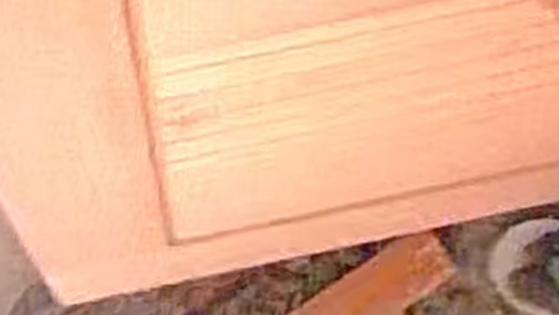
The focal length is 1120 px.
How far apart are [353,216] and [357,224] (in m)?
0.011

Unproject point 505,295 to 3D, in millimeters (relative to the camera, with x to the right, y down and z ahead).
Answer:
(242, 148, 1213)

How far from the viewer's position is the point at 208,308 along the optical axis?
1202 mm

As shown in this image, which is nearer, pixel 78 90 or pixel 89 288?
pixel 78 90

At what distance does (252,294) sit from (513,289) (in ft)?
0.917

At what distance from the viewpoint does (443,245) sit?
1224mm

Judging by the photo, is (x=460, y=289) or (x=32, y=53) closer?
(x=32, y=53)

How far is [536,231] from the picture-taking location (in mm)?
1221

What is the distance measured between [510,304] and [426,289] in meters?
0.091

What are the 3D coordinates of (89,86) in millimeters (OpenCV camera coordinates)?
(-114, -43, 672)

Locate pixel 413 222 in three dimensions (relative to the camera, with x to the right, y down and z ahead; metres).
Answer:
(0.130, 0.064, 1.099)

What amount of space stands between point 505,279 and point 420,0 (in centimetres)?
60.6

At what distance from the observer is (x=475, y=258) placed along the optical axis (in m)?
1.224

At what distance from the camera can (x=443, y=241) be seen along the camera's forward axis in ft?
4.031

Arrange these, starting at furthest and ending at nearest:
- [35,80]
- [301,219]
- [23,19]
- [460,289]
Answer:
[460,289] → [301,219] → [35,80] → [23,19]

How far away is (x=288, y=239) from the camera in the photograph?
105.0cm

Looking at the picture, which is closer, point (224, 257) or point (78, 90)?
point (78, 90)

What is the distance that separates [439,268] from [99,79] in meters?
0.641

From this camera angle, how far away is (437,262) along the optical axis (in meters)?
1.221

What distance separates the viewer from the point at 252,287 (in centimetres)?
121.6

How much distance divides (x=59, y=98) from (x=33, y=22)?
0.101 metres

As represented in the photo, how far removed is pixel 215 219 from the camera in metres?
1.019

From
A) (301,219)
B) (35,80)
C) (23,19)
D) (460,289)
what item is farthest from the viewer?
(460,289)
